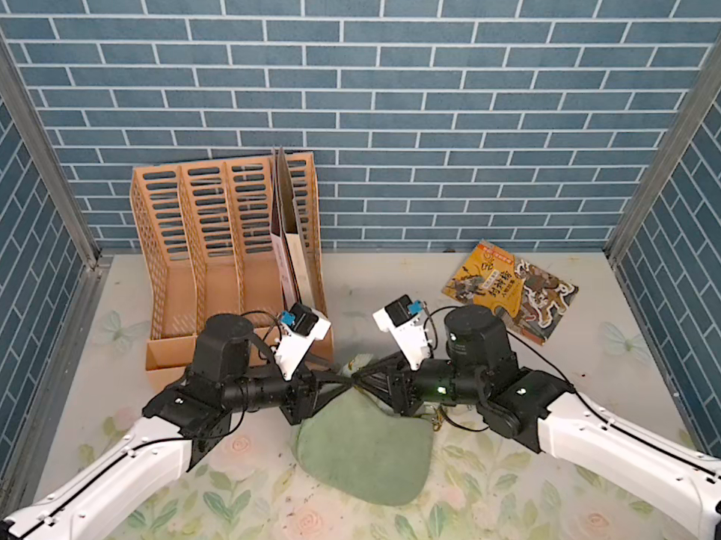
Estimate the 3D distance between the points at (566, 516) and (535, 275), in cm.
49.6
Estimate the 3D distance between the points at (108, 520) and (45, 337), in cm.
71.9
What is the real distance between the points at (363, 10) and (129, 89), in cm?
42.3
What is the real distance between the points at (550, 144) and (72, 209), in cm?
97.3
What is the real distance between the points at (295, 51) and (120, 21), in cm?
28.1
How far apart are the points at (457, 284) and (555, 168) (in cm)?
30.0
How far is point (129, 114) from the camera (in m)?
1.007
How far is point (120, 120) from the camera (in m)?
1.014
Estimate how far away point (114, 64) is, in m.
0.930
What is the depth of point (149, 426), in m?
0.575
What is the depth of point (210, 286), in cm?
117.0
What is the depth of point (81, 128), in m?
1.028
